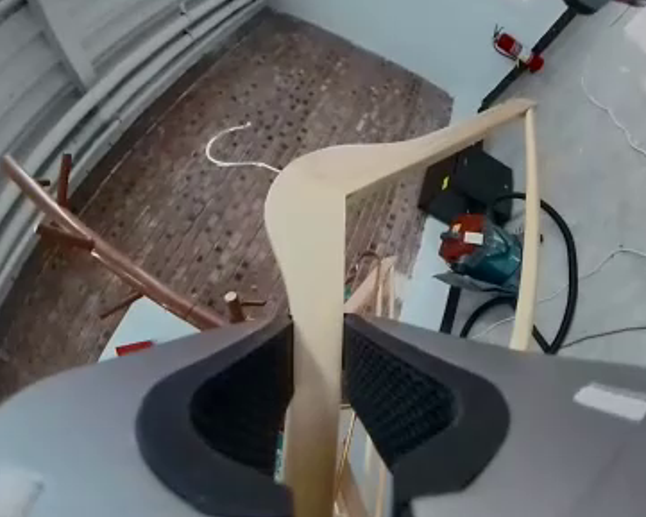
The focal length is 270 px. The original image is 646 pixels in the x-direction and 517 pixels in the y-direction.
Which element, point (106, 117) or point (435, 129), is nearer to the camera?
point (106, 117)

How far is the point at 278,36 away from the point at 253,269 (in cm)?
206.1

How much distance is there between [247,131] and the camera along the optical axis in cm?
164.3

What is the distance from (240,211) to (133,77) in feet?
3.686

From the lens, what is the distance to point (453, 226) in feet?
4.334

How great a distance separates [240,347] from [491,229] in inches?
55.72

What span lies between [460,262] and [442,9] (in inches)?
79.53

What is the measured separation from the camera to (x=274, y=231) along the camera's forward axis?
0.443ft

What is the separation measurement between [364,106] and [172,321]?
1.970m

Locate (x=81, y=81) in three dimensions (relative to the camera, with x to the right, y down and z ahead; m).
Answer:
(-1.436, -0.930, 0.996)

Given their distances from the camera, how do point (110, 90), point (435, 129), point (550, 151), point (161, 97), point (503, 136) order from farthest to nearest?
point (435, 129) > point (503, 136) > point (161, 97) > point (550, 151) > point (110, 90)

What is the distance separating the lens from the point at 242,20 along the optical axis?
5.763 feet

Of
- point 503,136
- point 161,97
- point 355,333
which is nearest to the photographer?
point 355,333

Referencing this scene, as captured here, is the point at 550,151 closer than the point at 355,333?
No

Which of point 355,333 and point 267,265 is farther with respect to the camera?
point 267,265

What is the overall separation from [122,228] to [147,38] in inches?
58.46

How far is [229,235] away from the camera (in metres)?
1.521

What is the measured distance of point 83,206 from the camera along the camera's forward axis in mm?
1312

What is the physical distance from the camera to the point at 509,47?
55.20 inches

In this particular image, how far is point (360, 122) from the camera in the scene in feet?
6.128

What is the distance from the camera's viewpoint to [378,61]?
2059mm

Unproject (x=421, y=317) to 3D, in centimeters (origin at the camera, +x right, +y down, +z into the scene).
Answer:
(61.3, 38.8, 170.2)

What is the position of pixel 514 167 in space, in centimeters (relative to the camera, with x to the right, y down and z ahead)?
(135.0, -56.0, 158.4)
